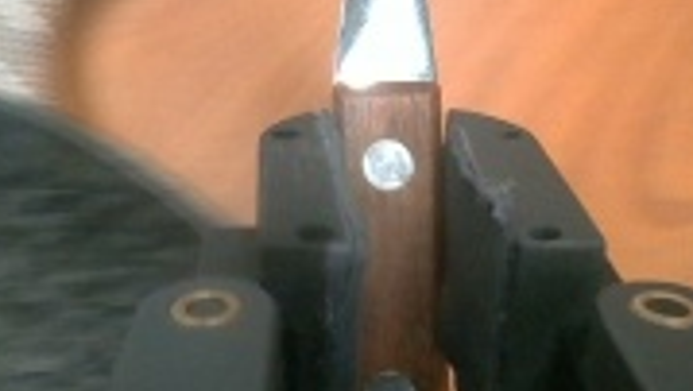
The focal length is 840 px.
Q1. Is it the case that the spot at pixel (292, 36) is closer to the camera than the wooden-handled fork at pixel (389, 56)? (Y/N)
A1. N.

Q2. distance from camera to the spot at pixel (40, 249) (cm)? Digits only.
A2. 15.0

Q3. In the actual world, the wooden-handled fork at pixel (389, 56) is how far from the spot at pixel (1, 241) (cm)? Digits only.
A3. 8.3

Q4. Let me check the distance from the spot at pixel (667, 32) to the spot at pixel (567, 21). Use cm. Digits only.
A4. 2.4

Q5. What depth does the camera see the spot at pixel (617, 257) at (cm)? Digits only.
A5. 18.1

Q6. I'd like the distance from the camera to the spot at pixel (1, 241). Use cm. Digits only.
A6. 14.9

